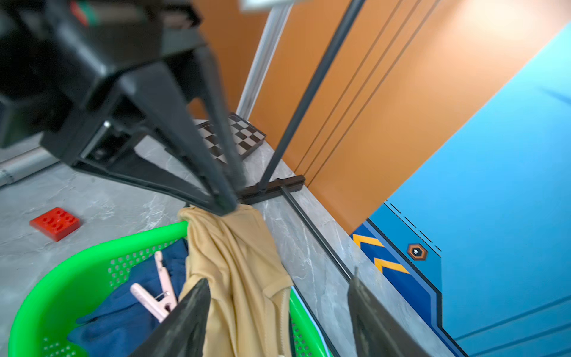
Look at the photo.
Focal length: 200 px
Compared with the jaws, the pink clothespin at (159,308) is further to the left in the image.
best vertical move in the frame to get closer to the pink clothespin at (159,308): down
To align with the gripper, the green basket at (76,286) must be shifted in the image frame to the right.
